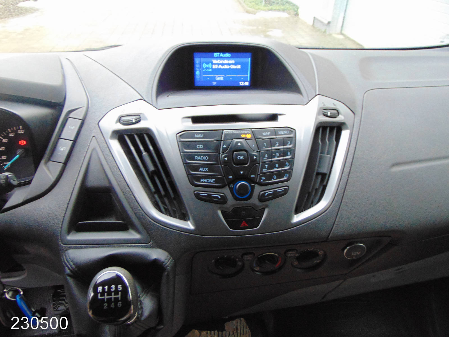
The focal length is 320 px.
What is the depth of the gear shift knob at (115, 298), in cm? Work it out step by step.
Edge pixels: (113, 266), (113, 324)
Real span: about 7.4 cm
Apparent span = 324 - 266 = 58 px
Distance = focal length * real span / apparent span = 320 * 7.4 / 58 = 40.8 cm
